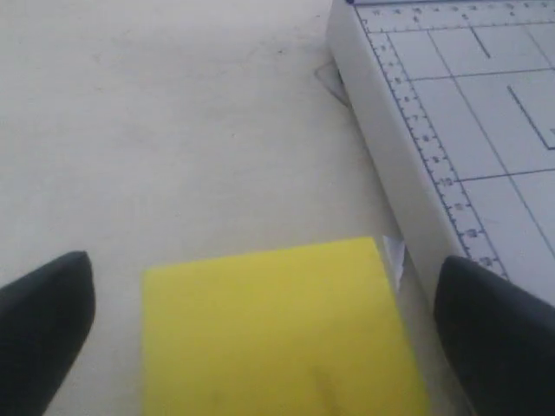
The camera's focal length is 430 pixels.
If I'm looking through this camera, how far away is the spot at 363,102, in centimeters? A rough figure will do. 19 cm
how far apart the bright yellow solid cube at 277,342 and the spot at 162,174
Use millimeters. 114 mm
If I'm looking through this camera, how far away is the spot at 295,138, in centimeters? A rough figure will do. 20 cm
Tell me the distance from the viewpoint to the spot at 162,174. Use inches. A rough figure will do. 7 in
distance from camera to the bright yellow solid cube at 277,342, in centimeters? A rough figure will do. 9 cm
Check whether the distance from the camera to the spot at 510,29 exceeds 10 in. nope
